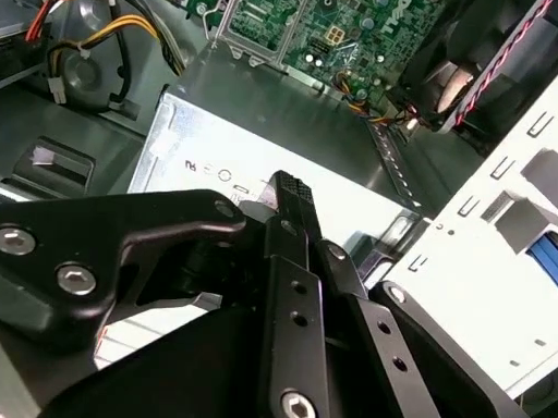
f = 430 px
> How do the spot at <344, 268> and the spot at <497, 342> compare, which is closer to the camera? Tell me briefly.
The spot at <344, 268> sits closer.
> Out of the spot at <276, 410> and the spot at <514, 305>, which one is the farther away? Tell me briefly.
The spot at <514, 305>, it's more distant.
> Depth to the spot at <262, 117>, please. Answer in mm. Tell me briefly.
226 mm.
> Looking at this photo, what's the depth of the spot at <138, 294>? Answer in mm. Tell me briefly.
98 mm, roughly.
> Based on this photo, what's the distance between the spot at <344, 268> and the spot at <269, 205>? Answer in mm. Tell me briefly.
Somewhere around 39 mm.
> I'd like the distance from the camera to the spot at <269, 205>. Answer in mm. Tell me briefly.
The depth is 148 mm.
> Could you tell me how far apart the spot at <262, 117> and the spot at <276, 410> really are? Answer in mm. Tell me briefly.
Best guess: 182 mm.
